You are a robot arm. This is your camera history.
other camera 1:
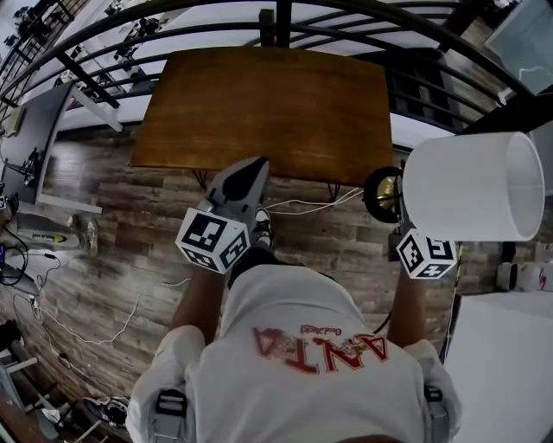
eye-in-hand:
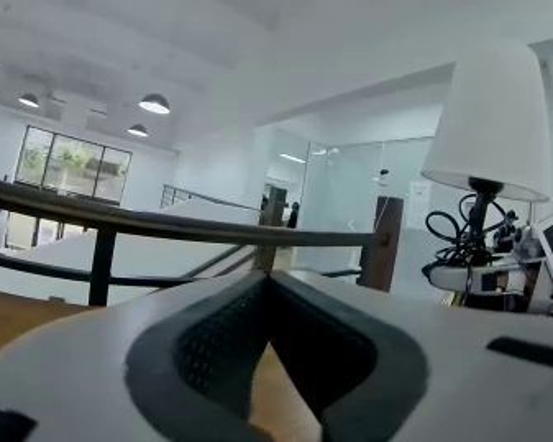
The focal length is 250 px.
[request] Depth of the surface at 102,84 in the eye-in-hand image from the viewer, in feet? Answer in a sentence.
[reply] I'd estimate 16 feet.
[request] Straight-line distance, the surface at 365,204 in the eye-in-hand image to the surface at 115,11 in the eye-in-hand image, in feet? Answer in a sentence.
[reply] It's about 18 feet.
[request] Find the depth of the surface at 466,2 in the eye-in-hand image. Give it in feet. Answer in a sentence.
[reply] The surface at 466,2 in the eye-in-hand image sits about 3 feet away.
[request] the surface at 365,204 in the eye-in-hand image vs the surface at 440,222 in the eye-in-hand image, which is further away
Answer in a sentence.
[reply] The surface at 365,204 in the eye-in-hand image is the more distant one.
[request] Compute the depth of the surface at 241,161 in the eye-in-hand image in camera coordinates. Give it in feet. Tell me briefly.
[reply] Somewhere near 13 feet.
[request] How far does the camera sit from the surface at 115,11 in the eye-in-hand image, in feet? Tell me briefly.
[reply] Around 9 feet.
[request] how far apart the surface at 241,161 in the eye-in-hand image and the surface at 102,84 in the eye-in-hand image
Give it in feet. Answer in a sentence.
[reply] I get 15 feet.
